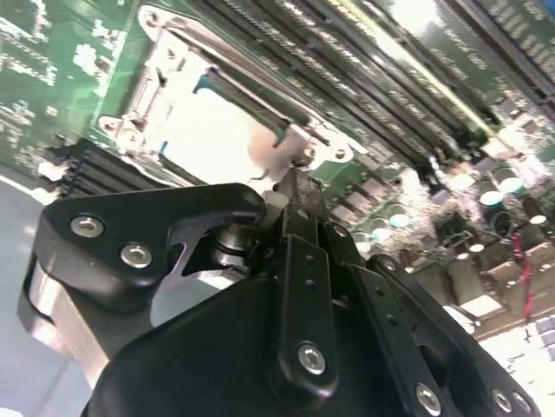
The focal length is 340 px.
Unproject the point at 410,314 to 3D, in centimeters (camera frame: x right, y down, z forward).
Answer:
(4.0, 3.2, 10.1)

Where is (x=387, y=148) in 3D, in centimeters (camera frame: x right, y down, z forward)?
(5.0, -2.6, 15.4)

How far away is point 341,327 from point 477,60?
11.1cm

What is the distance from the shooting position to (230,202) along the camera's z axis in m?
0.10

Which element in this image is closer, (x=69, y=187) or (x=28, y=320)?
(x=28, y=320)

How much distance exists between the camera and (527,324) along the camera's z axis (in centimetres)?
16.5

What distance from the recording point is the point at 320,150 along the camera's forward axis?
6.11 inches

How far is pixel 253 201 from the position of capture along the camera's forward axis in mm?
117

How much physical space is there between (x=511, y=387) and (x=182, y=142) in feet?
0.47

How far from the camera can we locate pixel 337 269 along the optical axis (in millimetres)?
104

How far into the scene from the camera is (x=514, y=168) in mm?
153

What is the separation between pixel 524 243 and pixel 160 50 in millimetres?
188

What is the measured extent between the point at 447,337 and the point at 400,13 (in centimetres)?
10.6

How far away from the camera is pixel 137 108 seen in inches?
5.91

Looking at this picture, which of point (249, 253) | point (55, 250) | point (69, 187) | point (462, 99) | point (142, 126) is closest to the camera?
point (55, 250)

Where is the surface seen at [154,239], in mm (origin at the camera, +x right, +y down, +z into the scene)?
(-27, 7, 77)

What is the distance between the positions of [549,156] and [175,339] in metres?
0.17

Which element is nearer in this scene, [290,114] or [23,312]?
[23,312]

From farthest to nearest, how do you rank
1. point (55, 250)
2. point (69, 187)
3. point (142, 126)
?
point (69, 187) > point (142, 126) > point (55, 250)

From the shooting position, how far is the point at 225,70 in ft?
0.45

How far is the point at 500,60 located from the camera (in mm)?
118

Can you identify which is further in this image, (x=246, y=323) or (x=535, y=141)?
(x=535, y=141)

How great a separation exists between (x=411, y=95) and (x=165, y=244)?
111 mm
